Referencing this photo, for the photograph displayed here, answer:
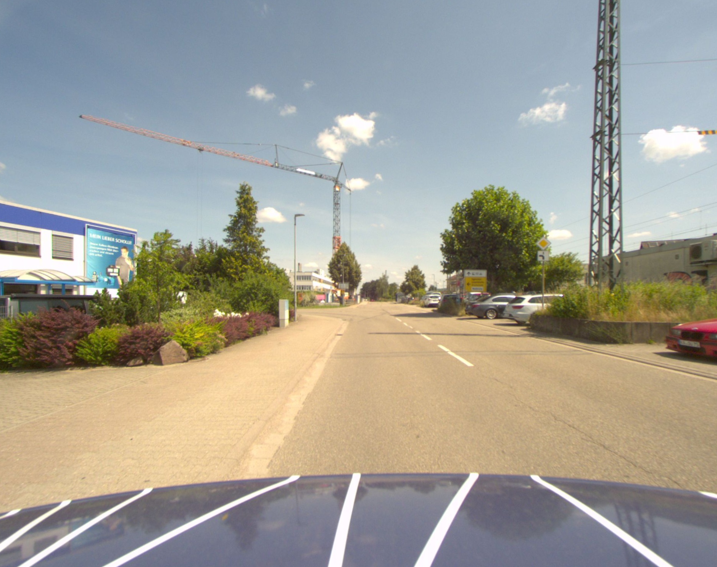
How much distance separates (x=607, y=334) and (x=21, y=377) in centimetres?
1444

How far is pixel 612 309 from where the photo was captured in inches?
399

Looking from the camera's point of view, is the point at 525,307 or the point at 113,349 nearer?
the point at 113,349

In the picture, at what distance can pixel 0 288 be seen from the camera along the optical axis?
18.8 m

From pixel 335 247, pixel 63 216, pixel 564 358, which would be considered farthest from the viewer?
pixel 335 247

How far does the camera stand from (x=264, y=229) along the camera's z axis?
74.5 feet

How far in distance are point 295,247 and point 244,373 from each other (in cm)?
1396

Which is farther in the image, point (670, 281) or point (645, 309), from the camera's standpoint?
point (670, 281)

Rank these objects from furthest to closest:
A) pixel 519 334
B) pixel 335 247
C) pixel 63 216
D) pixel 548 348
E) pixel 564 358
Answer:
pixel 335 247
pixel 63 216
pixel 519 334
pixel 548 348
pixel 564 358

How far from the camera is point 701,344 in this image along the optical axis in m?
7.06

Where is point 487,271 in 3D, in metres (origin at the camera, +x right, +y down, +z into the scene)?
(8.55, -0.75, 23.21)

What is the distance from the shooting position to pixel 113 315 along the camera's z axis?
12436 millimetres

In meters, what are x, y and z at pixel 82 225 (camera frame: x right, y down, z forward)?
(-15.80, -3.28, 19.99)

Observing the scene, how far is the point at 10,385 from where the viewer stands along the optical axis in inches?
277

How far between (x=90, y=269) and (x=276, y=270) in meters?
11.0

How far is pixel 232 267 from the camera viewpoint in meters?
21.7

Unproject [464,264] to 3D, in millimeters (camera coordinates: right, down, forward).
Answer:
(7309, -1266, 23986)

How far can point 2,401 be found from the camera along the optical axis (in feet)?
19.0

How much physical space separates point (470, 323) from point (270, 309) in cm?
1068

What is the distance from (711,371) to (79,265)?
26364 millimetres

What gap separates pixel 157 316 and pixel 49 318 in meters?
3.77

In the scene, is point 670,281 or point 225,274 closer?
point 670,281

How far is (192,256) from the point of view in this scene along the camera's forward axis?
74.9ft
